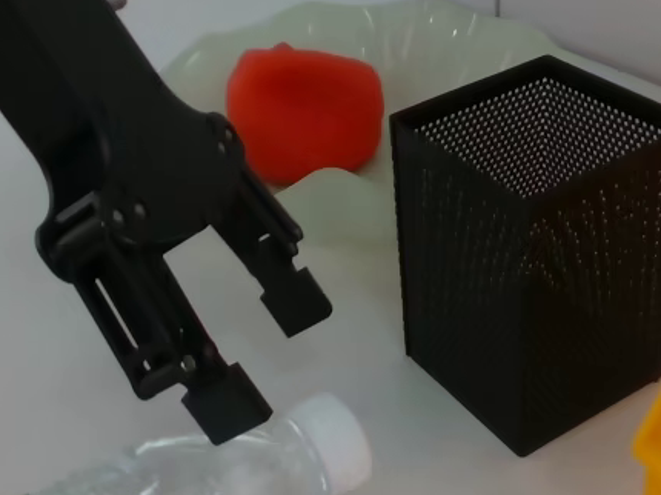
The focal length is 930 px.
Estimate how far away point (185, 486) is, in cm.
26.3
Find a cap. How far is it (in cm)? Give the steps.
Pixel: (328, 425)
Opposite edges: (312, 398), (358, 486)
Apparent span = sqrt((358 - 312)^2 + (486 - 398)^2) = 99 px
Real span ≈ 3.1 cm
Distance from the camera = focal length * real span / apparent span = 930 * 3.1 / 99 = 29.1 cm
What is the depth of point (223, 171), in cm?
25.9
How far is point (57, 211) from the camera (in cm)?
24.5
